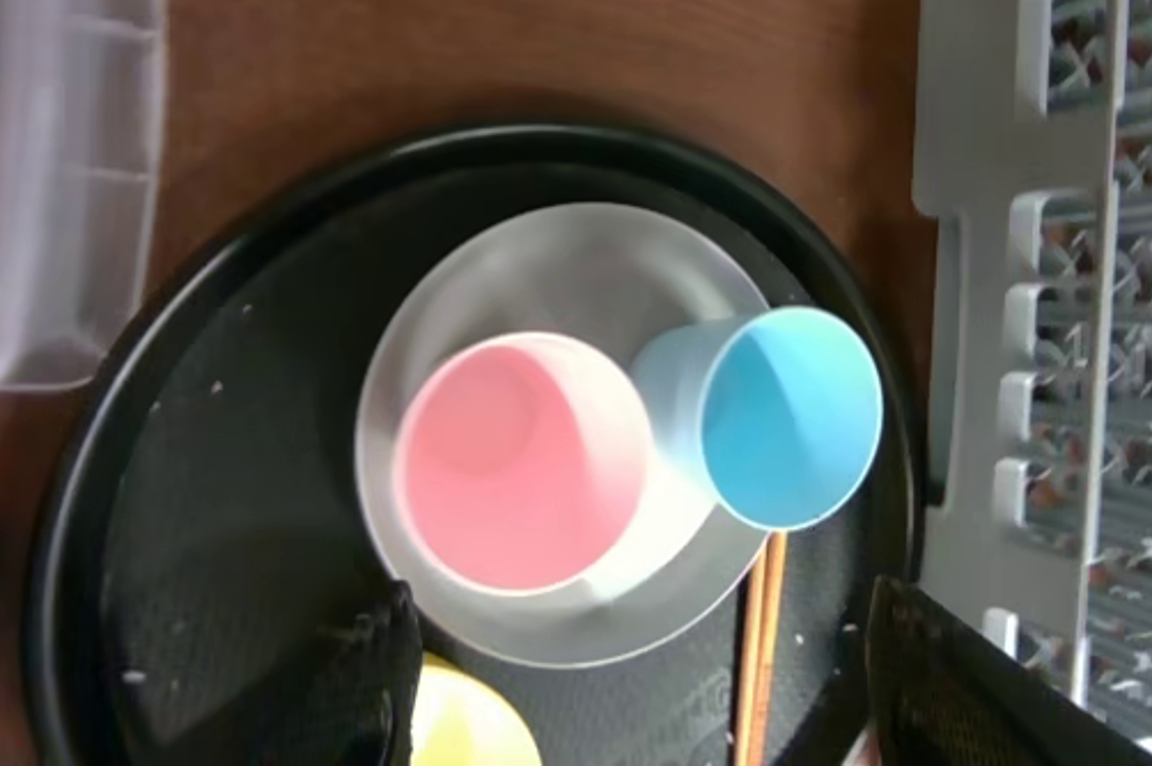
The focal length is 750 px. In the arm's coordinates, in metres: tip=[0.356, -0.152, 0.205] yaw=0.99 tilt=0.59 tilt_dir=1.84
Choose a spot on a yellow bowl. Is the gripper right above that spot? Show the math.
Yellow bowl: pixel (471, 732)
Where the gripper would land: (424, 425)
Error right in the picture: about 0.011 m
Error up in the picture: about -0.104 m
Picture right, in the arm's axes = (cos(yaw), sin(yaw)) = (cos(0.99), sin(0.99)) = (0.549, 0.836)
Picture up, in the arm's axes = (-sin(yaw), cos(yaw)) = (-0.836, 0.549)
Move = error right * picture right + error up * picture up = 0.011 * (0.549, 0.836) + (-0.104) * (-0.836, 0.549) = (0.093, -0.048) m
New position = tip + move = (0.356, -0.152) + (0.093, -0.048) = (0.449, -0.200) m
Length of the move = sqrt(0.093^2 + (-0.048)^2) = 0.105 m
Lined up (within 0.02 m)? 0.105 >= 0.02, so no
